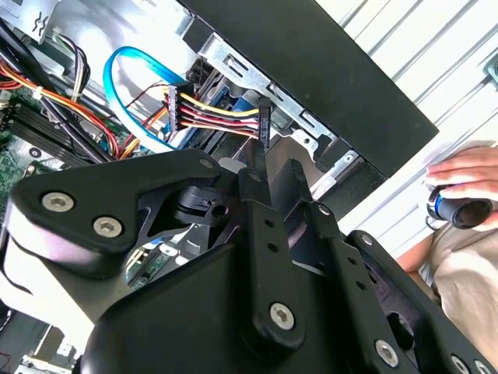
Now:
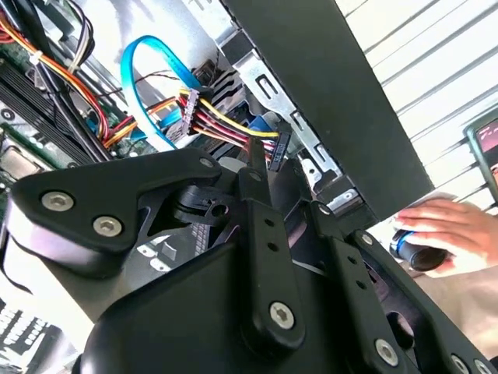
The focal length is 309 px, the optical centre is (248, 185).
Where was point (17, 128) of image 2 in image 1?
[45, 163]
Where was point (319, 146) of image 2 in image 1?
[304, 113]
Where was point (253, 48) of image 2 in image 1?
[213, 31]
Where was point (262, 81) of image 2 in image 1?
[230, 61]
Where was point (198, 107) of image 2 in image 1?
[180, 101]
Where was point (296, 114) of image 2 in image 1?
[272, 86]
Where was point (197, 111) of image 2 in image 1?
[179, 105]
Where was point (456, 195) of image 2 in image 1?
[493, 141]
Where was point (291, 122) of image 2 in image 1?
[269, 95]
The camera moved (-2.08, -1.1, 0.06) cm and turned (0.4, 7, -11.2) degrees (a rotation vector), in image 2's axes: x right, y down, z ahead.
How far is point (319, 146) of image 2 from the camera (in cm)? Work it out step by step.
Match in image 1: (304, 113)
Lens distortion: small
Without the rotation = (304, 113) rotated by (-0.4, -7, 11.2) degrees = (278, 125)
Disparity in x = 278 - 319 = -41 px
Pixels from centre = 278 - 248 = 30 px
Depth = (focal length · move right - pixels from centre · move ahead) / disparity = (309 · (-2.08) - 30 · 0.06) / (-41) = (-642.72 - 1.8) / (-41) = -644.52 / (-41) = 15.7 cm
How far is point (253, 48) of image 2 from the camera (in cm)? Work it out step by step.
Match in image 1: (213, 31)
Lens distortion: small
Without the rotation = (213, 31) rotated by (-0.4, -7, 11.2) degrees = (206, 24)
Disparity in x = 206 - 253 = -47 px
Pixels from centre = 206 - 248 = -42 px
Depth = (focal length · move right - pixels from centre · move ahead) / disparity = (309 · (-2.08) - (-42) · 0.06) / (-47) = (-642.72 - (-2.52)) / (-47) = -640.2 / (-47) = 13.6 cm
